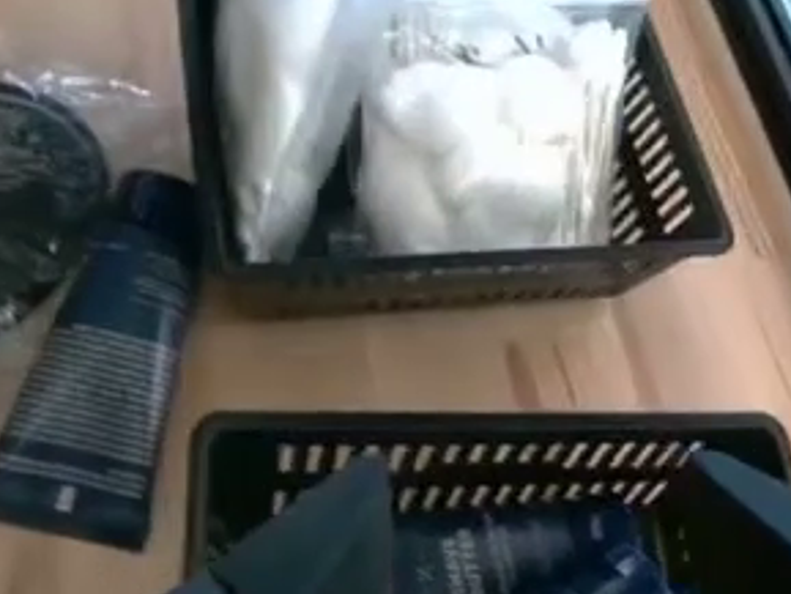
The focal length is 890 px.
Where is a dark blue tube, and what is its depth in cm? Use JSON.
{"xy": [69, 477], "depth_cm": 23.4}
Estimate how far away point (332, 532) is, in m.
0.081
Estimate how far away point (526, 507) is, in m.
0.241
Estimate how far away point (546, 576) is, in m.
0.230
